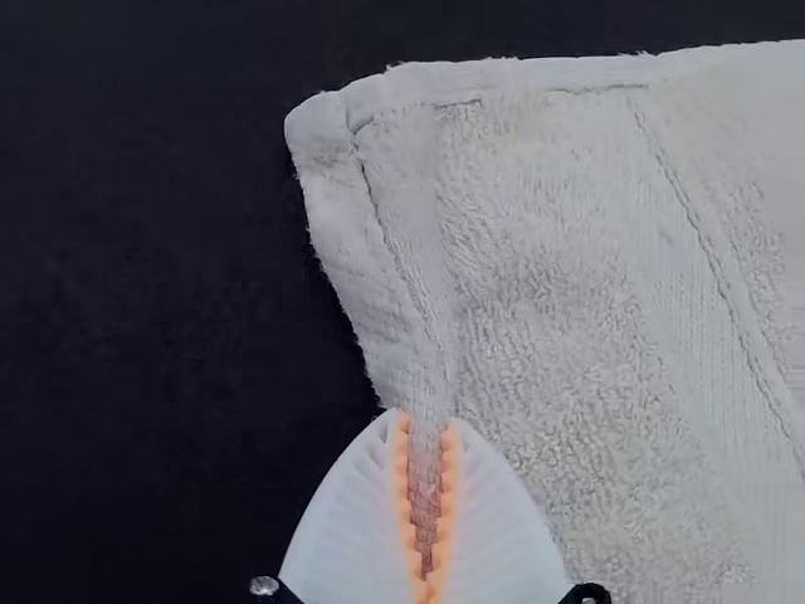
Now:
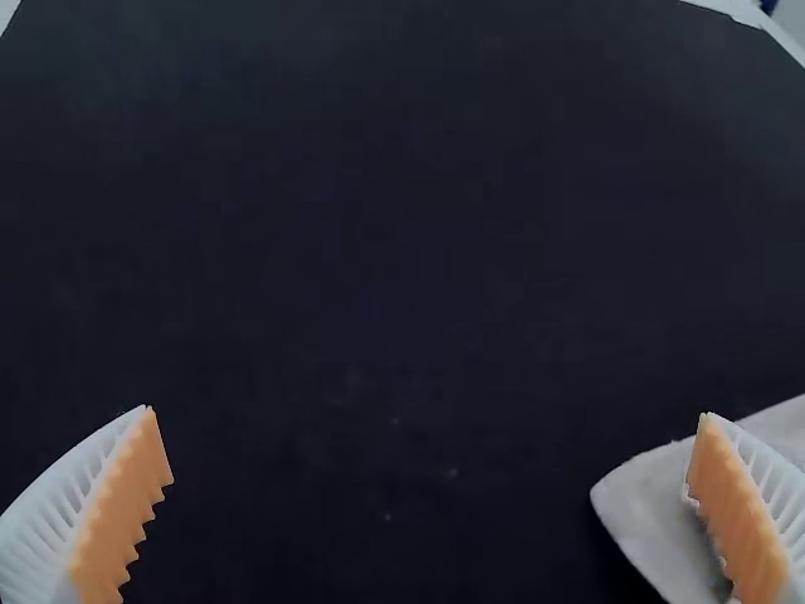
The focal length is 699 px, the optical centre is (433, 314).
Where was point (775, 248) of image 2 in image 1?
out of view
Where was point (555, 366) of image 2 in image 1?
out of view
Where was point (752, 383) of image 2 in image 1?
out of view
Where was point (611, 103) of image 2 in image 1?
out of view
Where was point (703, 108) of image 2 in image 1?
out of view
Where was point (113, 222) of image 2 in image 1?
out of view
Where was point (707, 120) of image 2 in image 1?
out of view
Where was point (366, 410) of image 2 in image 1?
out of view
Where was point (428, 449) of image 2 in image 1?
out of view
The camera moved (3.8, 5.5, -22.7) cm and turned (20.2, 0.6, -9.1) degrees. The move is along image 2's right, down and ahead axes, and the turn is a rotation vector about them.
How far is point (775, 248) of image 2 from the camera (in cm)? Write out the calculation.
Same point in image 1: out of view, so can't triangulate
Estimated depth: about 47.0 cm
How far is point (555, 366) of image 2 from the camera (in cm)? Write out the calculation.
Same point in image 1: out of view, so can't triangulate
Estimated depth: about 34.5 cm
